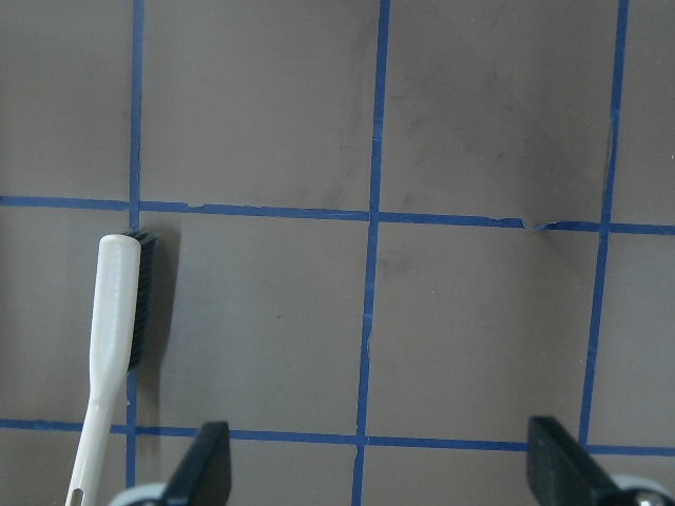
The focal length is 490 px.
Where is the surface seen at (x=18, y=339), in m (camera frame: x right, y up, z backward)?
(-0.342, -0.095, -0.509)

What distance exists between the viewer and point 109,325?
451 millimetres

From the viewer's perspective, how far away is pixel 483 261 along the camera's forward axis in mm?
502

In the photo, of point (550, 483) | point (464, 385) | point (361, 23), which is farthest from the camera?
point (464, 385)

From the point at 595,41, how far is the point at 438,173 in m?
0.201

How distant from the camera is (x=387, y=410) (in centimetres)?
51.6

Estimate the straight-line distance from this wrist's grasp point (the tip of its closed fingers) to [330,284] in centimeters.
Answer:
34.6

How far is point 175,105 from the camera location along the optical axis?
1.594 feet

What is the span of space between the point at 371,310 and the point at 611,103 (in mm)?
318

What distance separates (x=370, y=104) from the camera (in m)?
0.487

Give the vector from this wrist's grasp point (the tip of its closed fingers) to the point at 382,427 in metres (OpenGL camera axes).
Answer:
(0.030, -0.129, -0.358)

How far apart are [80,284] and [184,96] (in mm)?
220

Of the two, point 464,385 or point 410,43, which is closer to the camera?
point 410,43

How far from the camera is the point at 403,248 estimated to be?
0.500 metres

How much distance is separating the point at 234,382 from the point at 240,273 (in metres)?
0.116

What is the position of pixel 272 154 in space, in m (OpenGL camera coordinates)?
(-0.072, 0.096, -0.491)

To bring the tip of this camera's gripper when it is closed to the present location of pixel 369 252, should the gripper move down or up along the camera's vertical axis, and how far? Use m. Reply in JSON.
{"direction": "up", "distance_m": 0.057}

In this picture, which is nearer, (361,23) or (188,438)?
(361,23)

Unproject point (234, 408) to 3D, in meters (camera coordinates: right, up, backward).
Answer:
(-0.116, -0.169, -0.516)

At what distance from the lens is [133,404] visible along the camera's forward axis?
516mm

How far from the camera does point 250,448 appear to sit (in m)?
0.520

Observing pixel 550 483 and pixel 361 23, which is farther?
pixel 361 23

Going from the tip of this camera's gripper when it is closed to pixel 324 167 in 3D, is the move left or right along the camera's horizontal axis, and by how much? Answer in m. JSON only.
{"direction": "left", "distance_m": 0.031}

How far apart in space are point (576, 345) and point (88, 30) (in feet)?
1.931

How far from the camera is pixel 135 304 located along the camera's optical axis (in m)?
0.462

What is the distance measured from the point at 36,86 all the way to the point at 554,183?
0.528 metres

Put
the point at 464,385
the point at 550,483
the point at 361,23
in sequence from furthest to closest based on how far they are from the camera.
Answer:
the point at 464,385
the point at 361,23
the point at 550,483
